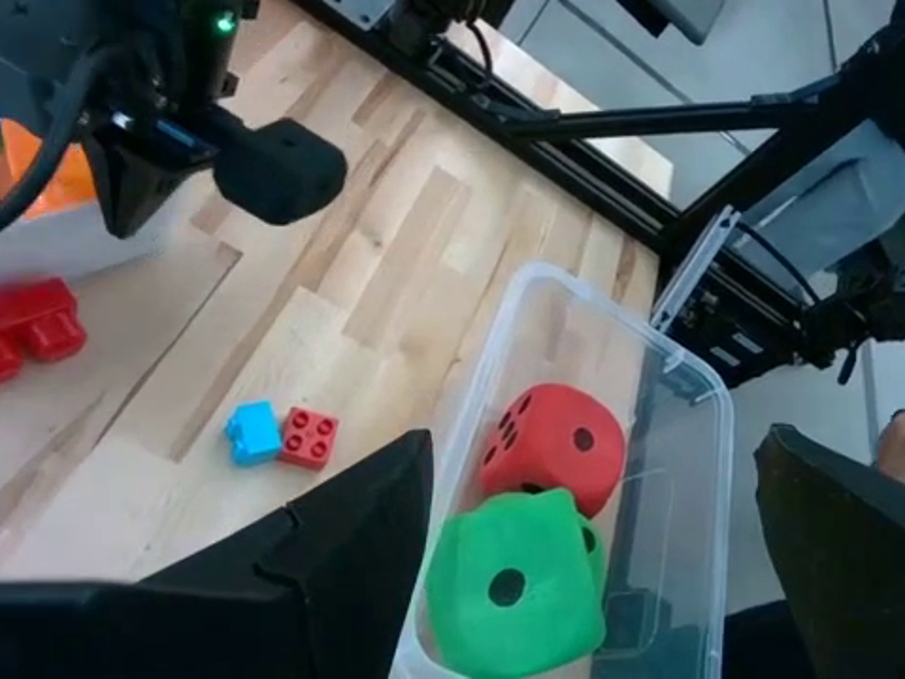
Taking depth into account, the blue block seen at (253, 430) and the red block seen at (308, 432) are four centimetres apart.
Of the red block seen at (308, 432) and the green die seen at (513, 583), the one with the larger depth is the red block.
The width of the red block seen at (308, 432) is three centimetres.
The estimated depth of the blue block seen at (253, 430) from the camera is thirty-seven centimetres.
